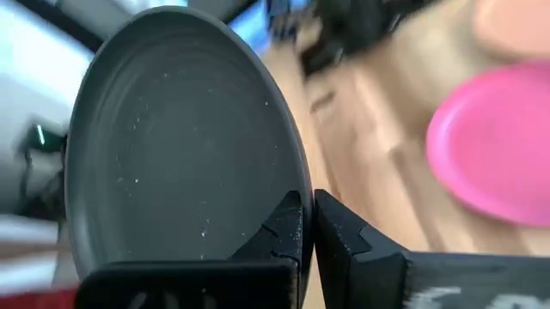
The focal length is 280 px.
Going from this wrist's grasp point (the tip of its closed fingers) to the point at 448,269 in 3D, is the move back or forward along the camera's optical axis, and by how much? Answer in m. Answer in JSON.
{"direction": "back", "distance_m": 0.075}

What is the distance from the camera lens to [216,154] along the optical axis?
149mm

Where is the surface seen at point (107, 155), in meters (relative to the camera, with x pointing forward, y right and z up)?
(0.186, -0.116, 0.000)

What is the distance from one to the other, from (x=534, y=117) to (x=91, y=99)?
441mm

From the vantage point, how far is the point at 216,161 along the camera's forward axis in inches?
5.86

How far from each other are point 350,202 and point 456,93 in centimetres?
20.4

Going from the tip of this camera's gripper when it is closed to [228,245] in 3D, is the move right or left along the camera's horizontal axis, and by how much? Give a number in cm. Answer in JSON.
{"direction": "left", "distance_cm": 3.7}

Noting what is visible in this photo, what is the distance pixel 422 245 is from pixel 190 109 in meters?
0.318

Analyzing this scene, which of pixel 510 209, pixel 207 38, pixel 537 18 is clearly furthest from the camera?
pixel 537 18

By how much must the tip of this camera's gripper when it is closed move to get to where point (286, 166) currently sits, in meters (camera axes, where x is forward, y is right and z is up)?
(0.010, -0.008, 0.014)

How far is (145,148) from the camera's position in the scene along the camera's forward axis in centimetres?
17.3

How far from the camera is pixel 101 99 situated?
0.179 metres

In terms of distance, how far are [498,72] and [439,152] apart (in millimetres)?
122

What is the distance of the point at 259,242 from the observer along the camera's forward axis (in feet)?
0.215

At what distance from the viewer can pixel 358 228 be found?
0.073 metres

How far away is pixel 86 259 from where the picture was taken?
0.176 meters

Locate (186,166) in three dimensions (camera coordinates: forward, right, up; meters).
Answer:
(0.158, -0.053, -0.007)

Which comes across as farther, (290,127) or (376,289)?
(290,127)

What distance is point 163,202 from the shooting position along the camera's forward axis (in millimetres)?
165

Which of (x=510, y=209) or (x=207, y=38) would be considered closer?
(x=207, y=38)

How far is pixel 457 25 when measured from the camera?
427 millimetres

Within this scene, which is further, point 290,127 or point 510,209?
point 510,209

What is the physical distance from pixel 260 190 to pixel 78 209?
0.453 feet

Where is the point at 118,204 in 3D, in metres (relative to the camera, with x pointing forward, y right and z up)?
(0.183, -0.107, -0.033)

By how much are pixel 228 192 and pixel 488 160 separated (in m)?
0.334

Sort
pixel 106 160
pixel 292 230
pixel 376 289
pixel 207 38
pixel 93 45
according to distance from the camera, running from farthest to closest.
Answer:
pixel 93 45
pixel 106 160
pixel 207 38
pixel 292 230
pixel 376 289

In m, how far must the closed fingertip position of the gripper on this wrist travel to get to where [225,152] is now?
0.057
